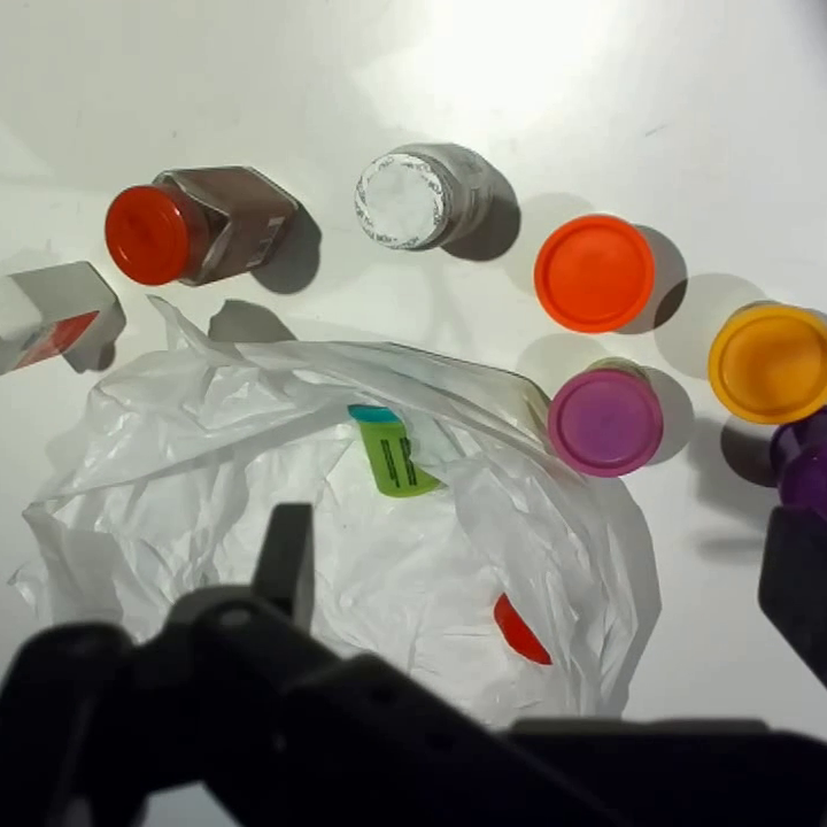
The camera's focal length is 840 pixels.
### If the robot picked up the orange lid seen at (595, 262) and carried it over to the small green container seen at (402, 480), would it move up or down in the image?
down

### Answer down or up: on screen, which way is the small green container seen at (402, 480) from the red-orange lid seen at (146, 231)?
down

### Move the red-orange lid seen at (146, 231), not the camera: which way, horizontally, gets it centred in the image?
right

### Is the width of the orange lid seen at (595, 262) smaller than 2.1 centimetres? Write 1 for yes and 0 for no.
0

